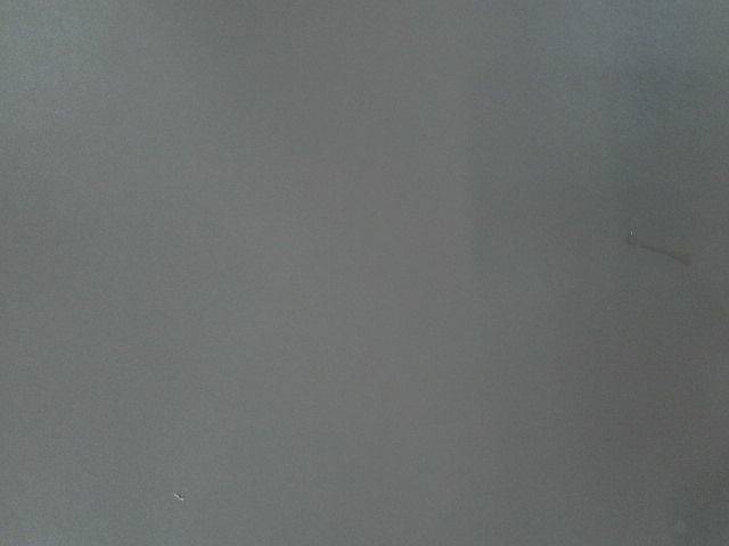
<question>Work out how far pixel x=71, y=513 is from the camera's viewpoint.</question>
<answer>Approximately 0.339 m.</answer>
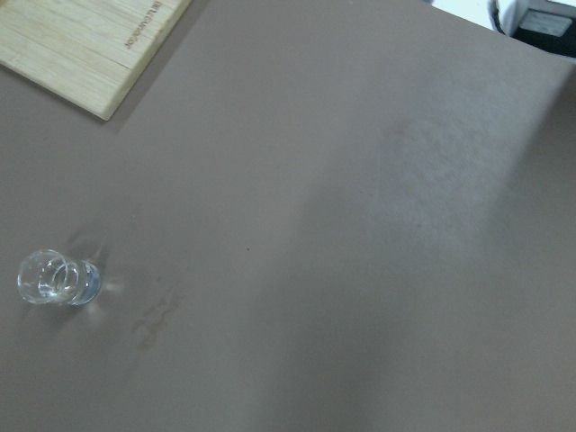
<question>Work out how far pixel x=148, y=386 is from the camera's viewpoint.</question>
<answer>Approximately 0.403 m.</answer>
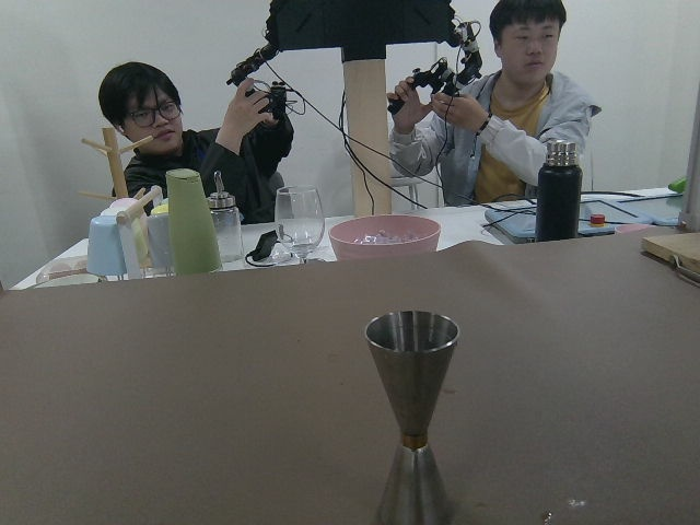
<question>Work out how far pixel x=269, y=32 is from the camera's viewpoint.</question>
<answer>Approximately 1.197 m.</answer>
